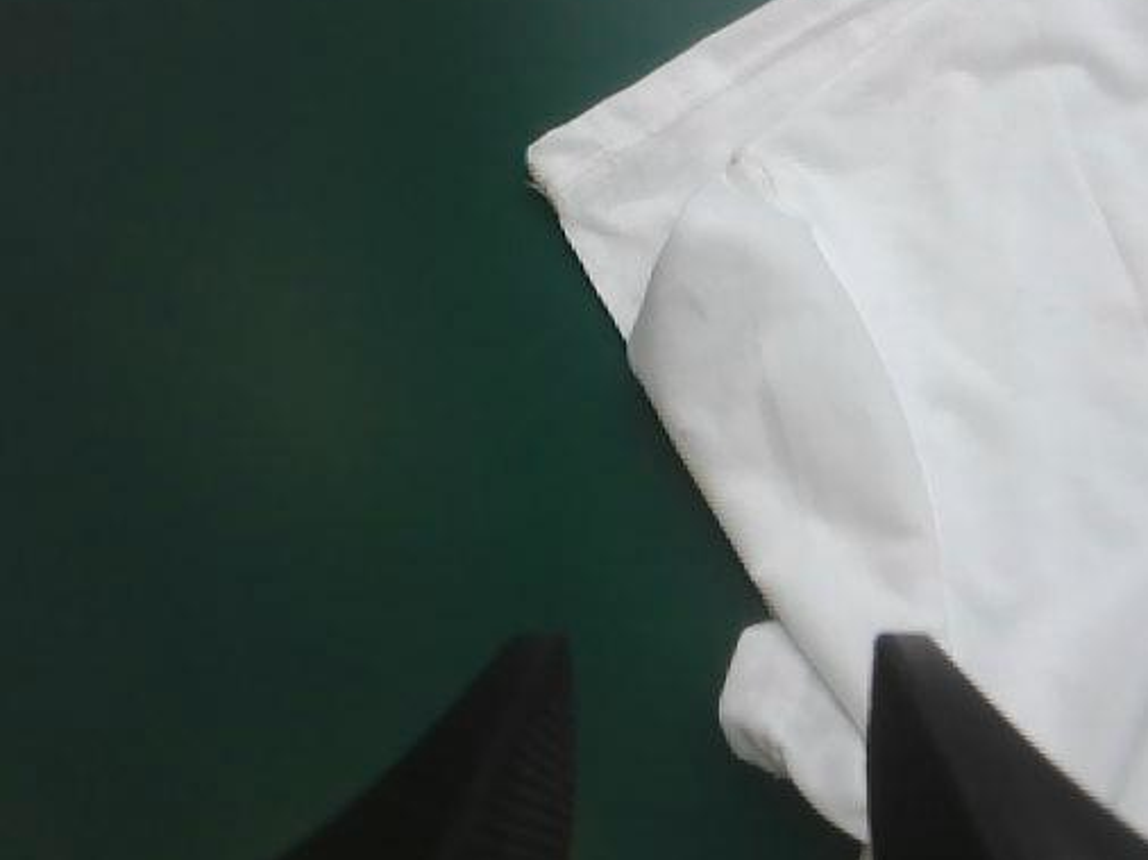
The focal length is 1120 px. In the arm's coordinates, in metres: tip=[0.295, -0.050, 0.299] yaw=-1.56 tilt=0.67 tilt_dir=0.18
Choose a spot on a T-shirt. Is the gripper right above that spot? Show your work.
T-shirt: pixel (783, 418)
Going straight down, the gripper lands at: (825, 741)
Offset right in the picture ~ -0.007 m
Offset up in the picture ~ 0.092 m
Picture right, in the arm's axes = (cos(yaw), sin(yaw)) = (cos(-1.56), sin(-1.56)) = (0.011, -1.000)
Picture up, in the arm's axes = (-sin(yaw), cos(yaw)) = (1.000, 0.011)
Move = offset right * picture right + offset up * picture up = -0.007 * (0.011, -1.000) + 0.092 * (1.000, 0.011) = (0.092, 0.008) m
Goal = tip + move = (0.295, -0.050) + (0.092, 0.008) = (0.387, -0.042) m
Distance to move = sqrt(0.092**2 + 0.008**2) = 0.092 m
Lined up (within 0.02 m)? 0.092 >= 0.02, so no
